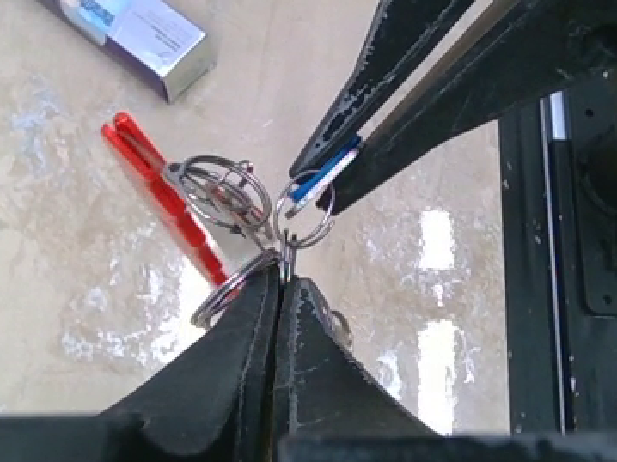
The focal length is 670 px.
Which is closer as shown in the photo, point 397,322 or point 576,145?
point 397,322

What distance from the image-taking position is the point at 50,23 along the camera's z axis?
50.7 cm

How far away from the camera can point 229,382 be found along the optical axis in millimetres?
89

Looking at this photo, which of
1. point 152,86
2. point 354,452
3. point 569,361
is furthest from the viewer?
point 152,86

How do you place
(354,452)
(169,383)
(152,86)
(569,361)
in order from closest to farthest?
(354,452) → (169,383) → (569,361) → (152,86)

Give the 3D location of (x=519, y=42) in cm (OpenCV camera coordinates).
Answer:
(3.6, -3.2, 11.1)

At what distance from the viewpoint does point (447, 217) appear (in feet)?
1.573

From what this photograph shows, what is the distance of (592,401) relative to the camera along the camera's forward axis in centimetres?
44.4

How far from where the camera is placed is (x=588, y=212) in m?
0.473

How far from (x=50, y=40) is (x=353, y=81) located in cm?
43.7

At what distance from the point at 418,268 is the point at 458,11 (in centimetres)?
36.2

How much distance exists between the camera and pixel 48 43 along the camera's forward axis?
50.2 centimetres

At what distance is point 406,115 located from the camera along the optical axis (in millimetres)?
133

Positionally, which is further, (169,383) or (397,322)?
(397,322)

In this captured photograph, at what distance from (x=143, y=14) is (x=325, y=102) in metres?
0.146

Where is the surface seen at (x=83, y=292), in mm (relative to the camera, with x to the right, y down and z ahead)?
(-149, 40, 451)

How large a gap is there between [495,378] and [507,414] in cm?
2.4

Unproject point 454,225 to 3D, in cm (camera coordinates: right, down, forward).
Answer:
(10.4, -0.4, 47.8)

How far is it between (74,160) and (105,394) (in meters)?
0.164

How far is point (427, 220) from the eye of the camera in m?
0.478

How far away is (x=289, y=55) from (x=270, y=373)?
0.443 meters

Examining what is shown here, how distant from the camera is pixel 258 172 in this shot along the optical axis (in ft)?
1.580

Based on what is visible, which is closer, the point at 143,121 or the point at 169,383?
the point at 169,383
